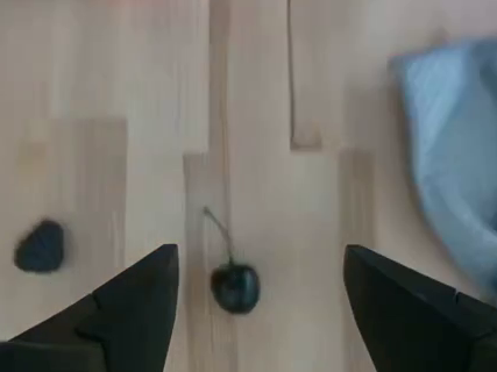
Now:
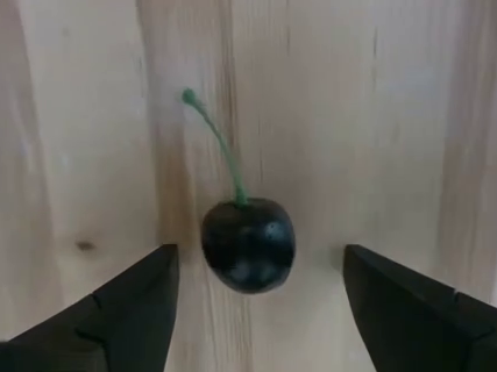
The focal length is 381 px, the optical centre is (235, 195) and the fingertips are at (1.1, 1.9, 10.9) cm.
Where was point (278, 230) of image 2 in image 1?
[253, 278]
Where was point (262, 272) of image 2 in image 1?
[244, 301]
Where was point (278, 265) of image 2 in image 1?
[253, 298]
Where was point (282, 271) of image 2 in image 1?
[255, 301]
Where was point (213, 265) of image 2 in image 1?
[214, 296]
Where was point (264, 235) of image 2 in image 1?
[245, 279]
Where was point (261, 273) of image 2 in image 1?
[243, 302]
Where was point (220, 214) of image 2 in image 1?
[220, 268]
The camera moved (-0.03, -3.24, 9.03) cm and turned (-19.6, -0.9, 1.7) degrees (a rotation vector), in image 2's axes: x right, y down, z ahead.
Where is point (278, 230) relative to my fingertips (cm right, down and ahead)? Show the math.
In image 1: (253, 278)
Lens distortion: small
Corrected for the turn = (253, 278) rotated by (19.6, 0.9, -1.7) degrees = (259, 146)
Disparity in y = 146 − 230 = -84 px
Pixels from centre = 146 − 195 = -49 px
Depth = (focal length × move down − pixels from centre × move ahead) ÷ disparity = (381 × (-3.24) − (-49) × 9.03) ÷ (-84) = (-1234.44 − (-442.47)) ÷ (-84) = -791.97 ÷ (-84) = 9.4 cm
Right of the camera = (x − centre x) × depth ÷ focal length = (278 − 235) × 9.4 ÷ 381 = 1.1 cm
Down from the camera = (y − centre y) × depth ÷ focal length = (230 − 195) × 9.4 ÷ 381 = 0.9 cm
Offset = (right, down, depth) − fingertips = (1.1, 0.9, 9.4) − (1.1, 1.9, 10.9) = (0.0, -1.0, -1.5) cm
Is that point where the fingertips would close? maybe
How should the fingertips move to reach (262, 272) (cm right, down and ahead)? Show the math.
In image 1: (244, 301)
Lens distortion: small
Corrected for the turn = (244, 301) rotated by (19.6, 0.9, -1.7) degrees = (251, 168)
Disparity in y = 168 − 272 = -104 px
Pixels from centre = 168 − 195 = -27 px
Depth = (focal length × move down − pixels from centre × move ahead) ÷ disparity = (381 × (-3.24) − (-27) × 9.03) ÷ (-104) = (-1234.44 − (-243.81)) ÷ (-104) = -990.63 ÷ (-104) = 9.5 cm
Right of the camera = (x − centre x) × depth ÷ focal length = (262 − 235) × 9.5 ÷ 381 = 0.7 cm
Down from the camera = (y − centre y) × depth ÷ focal length = (272 − 195) × 9.5 ÷ 381 = 1.9 cm
Offset = (right, down, depth) − fingertips = (0.7, 1.9, 9.5) − (1.1, 1.9, 10.9) = (-0.4, 0.0, -1.4) cm
Is that point where the fingertips would close? yes
